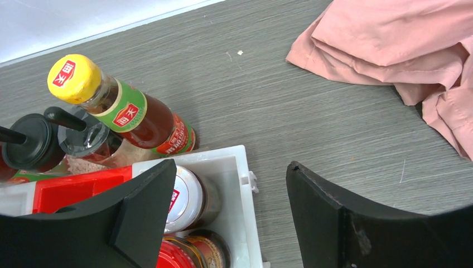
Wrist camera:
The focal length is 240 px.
The left/right gap between the gripper fingers and the white-lidded jar measures 1.2 inches to the left.
The left/right displacement of the slim red sauce bottle located at (x=132, y=113) relative to the tool tip is 3.2 inches to the left.
The white bin located at (x=221, y=164) is located 4.3 inches from the end effector's fingertips.
The white-lidded jar sits 8.2 inches from the camera.
The slim red sauce bottle located at (x=132, y=113) lies ahead of the gripper tips, along the gripper axis, by 2.4 inches.
